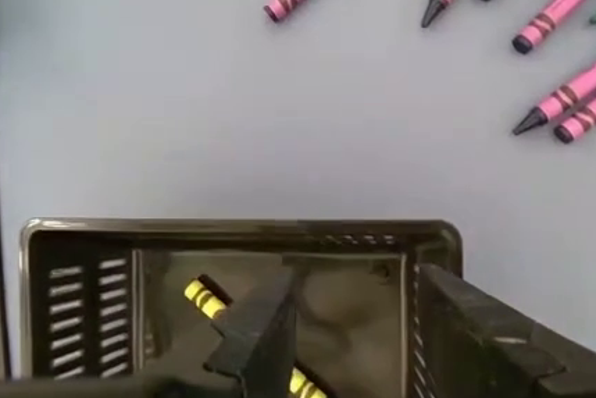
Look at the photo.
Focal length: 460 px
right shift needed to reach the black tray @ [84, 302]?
No
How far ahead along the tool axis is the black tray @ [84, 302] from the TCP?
Something like 6.7 centimeters.
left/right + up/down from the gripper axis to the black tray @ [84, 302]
Move 10.8 centimeters left and 4.7 centimeters down.
